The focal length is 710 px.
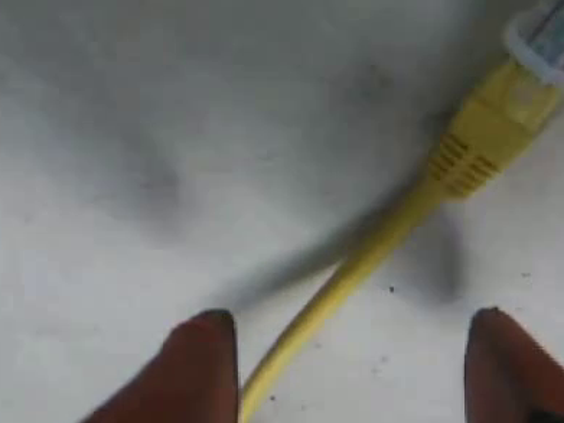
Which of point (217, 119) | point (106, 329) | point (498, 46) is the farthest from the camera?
point (106, 329)

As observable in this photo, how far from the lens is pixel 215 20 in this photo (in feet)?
0.386

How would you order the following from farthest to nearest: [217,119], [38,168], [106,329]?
[106,329]
[38,168]
[217,119]

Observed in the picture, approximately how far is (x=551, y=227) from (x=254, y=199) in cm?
5.5

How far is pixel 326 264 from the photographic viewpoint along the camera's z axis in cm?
14.1

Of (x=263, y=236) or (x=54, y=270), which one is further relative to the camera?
(x=54, y=270)

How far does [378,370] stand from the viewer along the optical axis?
15.3 cm

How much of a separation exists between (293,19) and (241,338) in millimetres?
77

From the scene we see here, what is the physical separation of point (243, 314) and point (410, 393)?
0.131 ft

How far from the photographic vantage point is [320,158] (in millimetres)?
126

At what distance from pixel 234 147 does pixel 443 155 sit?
41mm

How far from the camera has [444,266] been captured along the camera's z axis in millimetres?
131

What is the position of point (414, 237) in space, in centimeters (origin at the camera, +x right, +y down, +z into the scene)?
(2.4, 0.5, 13.0)

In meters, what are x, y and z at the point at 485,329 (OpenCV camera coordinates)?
(0.031, 0.018, 0.106)

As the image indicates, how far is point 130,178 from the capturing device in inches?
5.70

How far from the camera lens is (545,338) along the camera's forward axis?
0.133 m

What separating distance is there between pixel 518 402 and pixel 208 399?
0.042 meters

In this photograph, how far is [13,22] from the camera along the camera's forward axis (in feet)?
0.433

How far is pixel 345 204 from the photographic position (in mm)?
130

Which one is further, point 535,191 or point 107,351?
point 107,351

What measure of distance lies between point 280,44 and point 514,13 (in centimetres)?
3.8

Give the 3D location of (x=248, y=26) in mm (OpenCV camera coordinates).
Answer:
(-5, -30, 116)

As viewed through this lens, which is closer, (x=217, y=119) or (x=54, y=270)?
(x=217, y=119)
